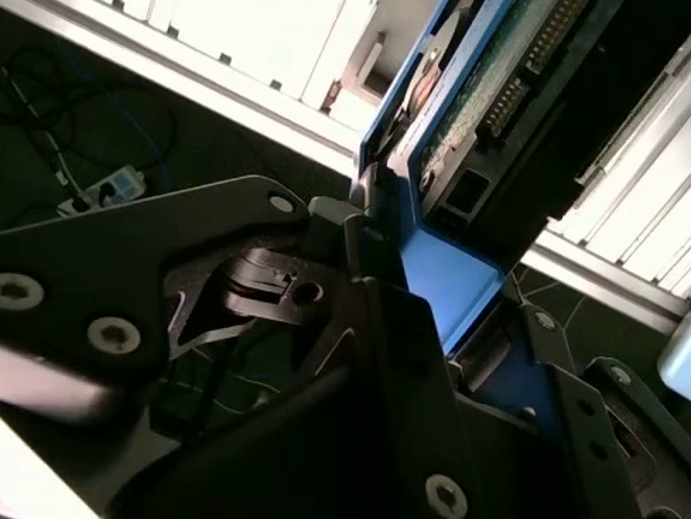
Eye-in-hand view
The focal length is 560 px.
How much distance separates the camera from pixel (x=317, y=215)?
121 mm
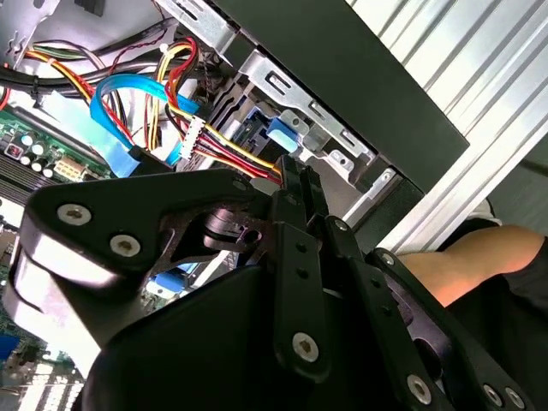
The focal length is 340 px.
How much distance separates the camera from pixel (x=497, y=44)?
347 mm
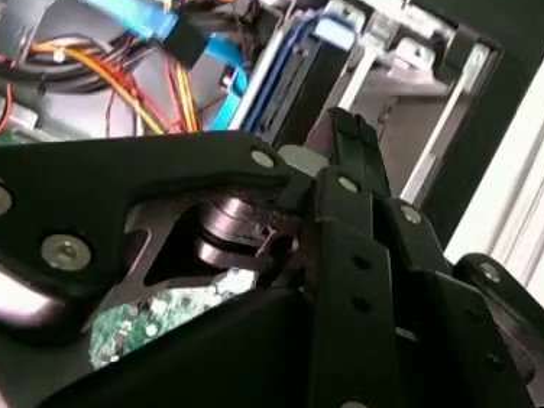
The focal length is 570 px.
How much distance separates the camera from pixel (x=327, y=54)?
244 mm
